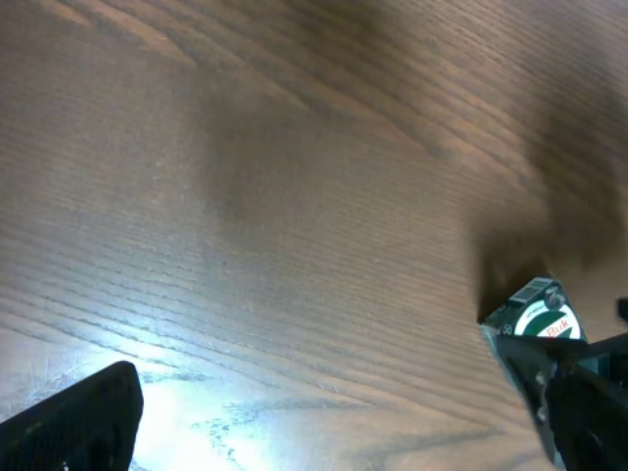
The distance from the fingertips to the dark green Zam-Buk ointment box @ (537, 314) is 9 inches.
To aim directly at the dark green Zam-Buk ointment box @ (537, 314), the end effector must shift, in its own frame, down.
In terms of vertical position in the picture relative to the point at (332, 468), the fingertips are further up.
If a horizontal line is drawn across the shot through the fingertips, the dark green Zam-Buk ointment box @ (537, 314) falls above it.
